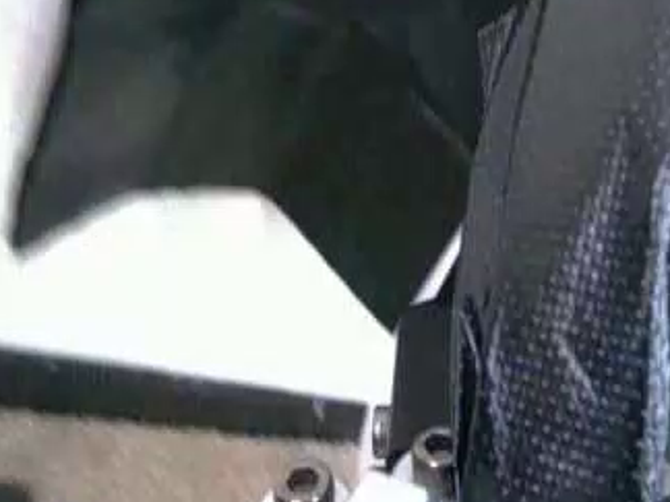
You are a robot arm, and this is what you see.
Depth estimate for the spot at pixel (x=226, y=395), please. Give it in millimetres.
That's 588 mm.

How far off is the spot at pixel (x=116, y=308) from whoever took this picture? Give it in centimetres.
The camera is 48.9 cm from the spot at pixel (x=116, y=308).

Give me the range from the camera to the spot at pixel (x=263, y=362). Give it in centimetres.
That's 57.1 cm.

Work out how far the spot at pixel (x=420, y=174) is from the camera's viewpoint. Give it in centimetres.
About 40.2 cm from the camera.

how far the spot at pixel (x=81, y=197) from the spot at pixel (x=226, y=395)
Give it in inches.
roughly 10.5 in

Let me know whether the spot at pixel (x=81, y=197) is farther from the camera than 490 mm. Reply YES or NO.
NO.

